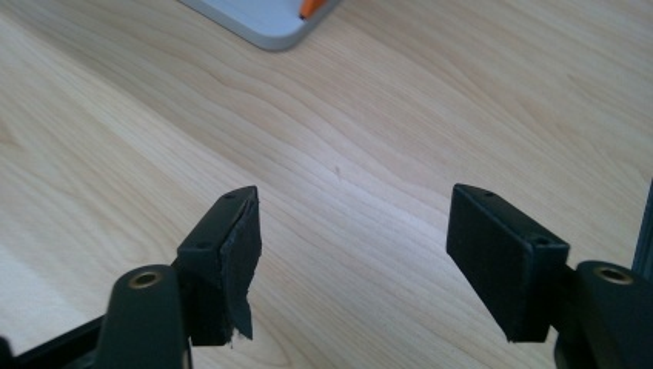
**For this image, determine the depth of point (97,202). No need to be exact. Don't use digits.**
eighteen centimetres

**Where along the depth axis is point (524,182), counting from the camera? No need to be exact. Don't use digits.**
twenty-two centimetres

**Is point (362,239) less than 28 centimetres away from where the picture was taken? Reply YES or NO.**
YES

